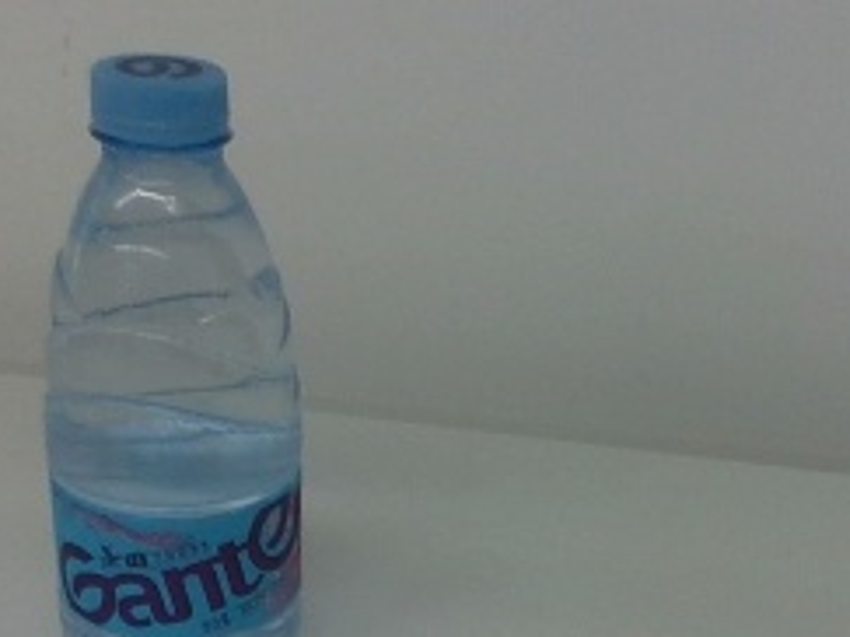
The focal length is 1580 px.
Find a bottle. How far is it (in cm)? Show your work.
Position in the image: (176, 442)
Edge pixels: (50, 378), (295, 378)
Apparent size = 295 - 50 = 245 px
Physical size ~ 6.0 cm
Distance = focal length * physical size / apparent size = 1580 * 6.0 / 245 = 38.7 cm
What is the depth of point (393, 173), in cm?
61.2
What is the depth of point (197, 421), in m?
0.39
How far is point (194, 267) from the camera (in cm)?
38.0
